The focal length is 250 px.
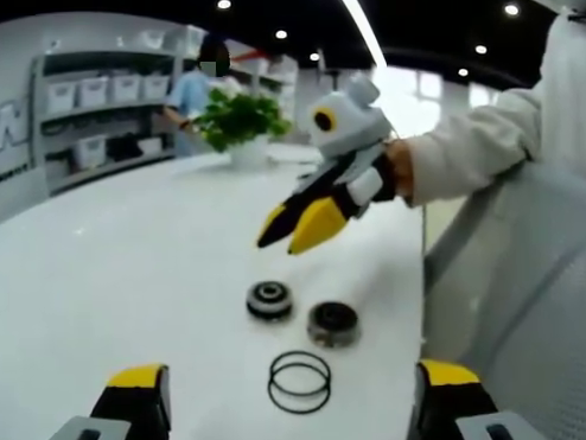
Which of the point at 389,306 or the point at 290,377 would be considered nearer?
the point at 290,377

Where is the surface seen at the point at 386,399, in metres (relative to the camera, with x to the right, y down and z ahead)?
(0.066, 0.121, 0.133)

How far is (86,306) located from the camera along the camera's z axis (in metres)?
0.191

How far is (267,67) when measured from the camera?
134.74 inches

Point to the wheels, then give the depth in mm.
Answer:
(268, 300), 205 mm

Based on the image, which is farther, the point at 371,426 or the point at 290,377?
the point at 290,377

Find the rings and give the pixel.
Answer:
[300,381]

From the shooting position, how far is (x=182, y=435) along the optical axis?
0.323 feet

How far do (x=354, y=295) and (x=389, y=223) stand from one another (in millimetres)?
242

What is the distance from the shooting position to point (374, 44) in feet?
11.017

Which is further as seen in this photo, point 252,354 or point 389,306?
point 389,306

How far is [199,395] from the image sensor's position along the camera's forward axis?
13.0cm

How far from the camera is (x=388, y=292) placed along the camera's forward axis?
252 mm

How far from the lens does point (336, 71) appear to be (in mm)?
1997

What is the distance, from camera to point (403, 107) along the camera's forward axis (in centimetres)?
435.1

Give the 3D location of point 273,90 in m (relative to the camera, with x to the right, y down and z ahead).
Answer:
(-0.322, -2.244, 3.949)

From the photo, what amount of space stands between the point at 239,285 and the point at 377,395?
0.570ft

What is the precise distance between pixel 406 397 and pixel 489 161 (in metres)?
0.280

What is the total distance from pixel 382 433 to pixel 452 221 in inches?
11.72
